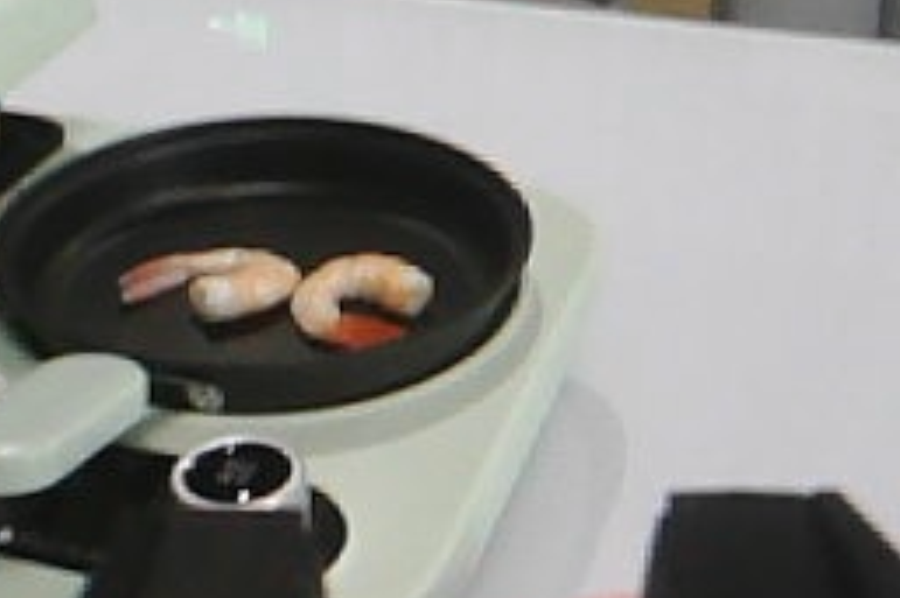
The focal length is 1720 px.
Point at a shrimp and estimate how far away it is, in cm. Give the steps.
Position in the image: (379, 281)
Edge pixels: (291, 309), (430, 291)
Span in pixels = √((430 - 291)² + (309 - 291)²) = 140 px
Physical span ≈ 4.2 cm
Distance from the camera = focal length × physical span / span in pixels = 1720 × 4.2 / 140 = 51.6 cm
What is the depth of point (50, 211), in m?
0.546
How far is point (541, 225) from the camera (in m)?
0.570
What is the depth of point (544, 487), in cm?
53.6
